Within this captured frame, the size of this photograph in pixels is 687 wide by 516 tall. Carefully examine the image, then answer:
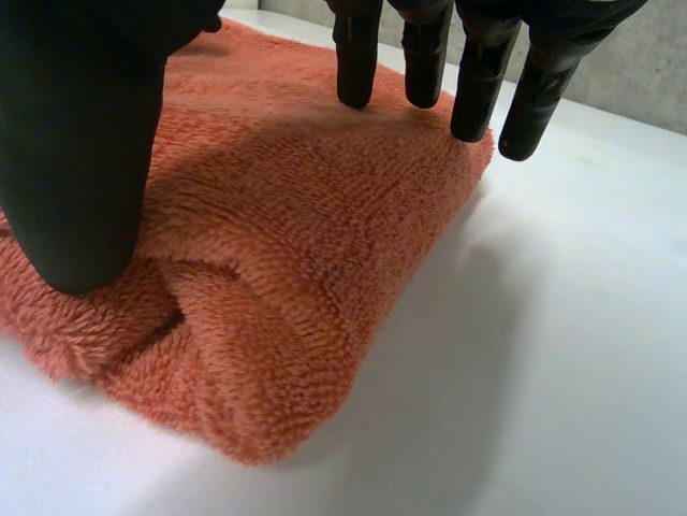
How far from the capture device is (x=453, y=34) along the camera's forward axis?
0.604m

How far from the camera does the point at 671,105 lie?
18.72 inches

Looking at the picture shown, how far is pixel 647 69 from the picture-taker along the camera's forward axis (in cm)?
47.8

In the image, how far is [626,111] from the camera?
50.4 cm

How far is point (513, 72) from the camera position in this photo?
56.8 centimetres

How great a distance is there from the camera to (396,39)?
66.3 cm

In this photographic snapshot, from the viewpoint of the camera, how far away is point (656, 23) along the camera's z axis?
1.507ft

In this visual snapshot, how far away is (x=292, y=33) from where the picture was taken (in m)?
0.646

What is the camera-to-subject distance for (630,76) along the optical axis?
490 millimetres
